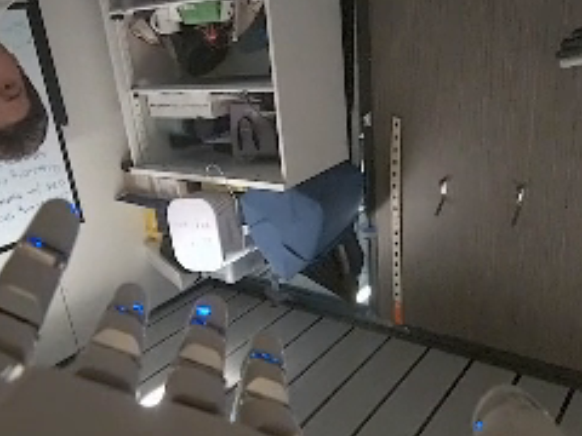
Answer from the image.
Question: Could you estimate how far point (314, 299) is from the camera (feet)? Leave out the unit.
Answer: 8.6

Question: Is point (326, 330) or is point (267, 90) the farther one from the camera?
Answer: point (326, 330)

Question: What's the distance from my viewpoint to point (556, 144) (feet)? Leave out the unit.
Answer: 5.7

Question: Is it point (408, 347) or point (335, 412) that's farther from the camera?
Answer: point (408, 347)

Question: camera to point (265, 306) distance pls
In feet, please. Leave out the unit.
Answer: 9.0

